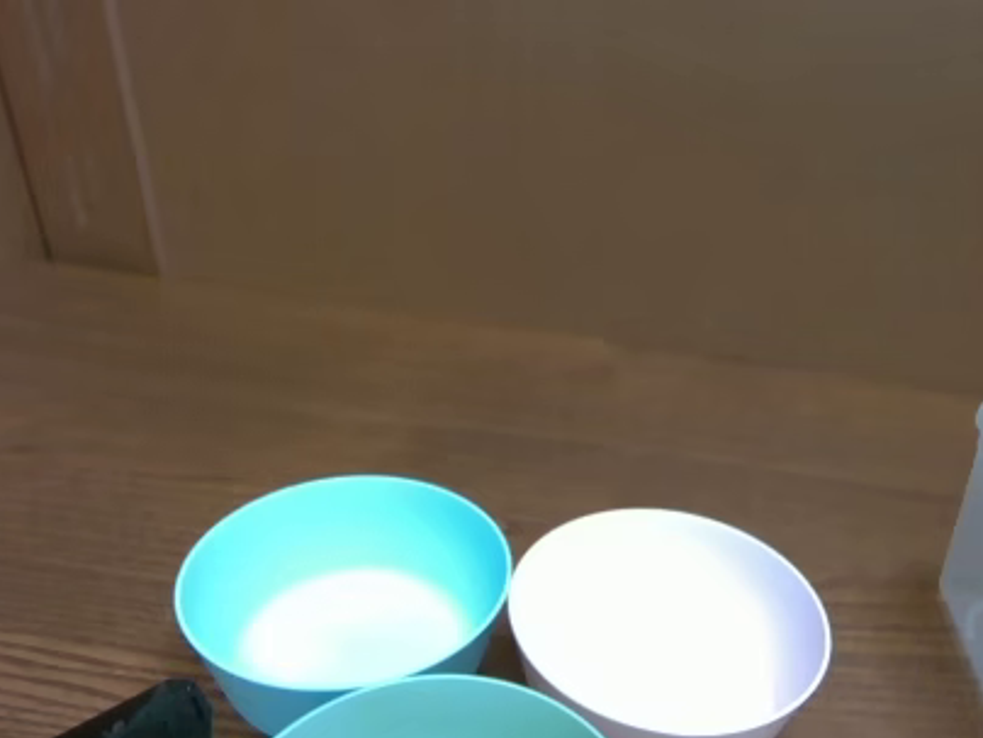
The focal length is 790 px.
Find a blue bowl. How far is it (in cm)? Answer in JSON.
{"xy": [341, 583], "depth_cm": 34.7}
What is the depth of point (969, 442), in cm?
53.2
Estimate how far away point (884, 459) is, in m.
0.501
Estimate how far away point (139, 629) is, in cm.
31.7
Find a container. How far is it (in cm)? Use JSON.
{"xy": [670, 629], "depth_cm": 34.2}
